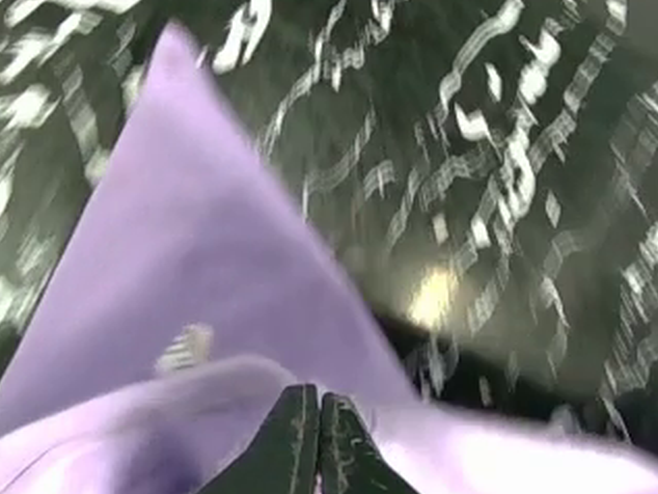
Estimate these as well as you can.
Q: How far off is point (407, 378) from whoever took this picture?
A: around 383 mm
Q: How much farther off is point (374, 385) than point (28, 401)?
A: around 53 mm
Q: How far does point (380, 73) lie from the point of view of this shot?
A: around 343 mm
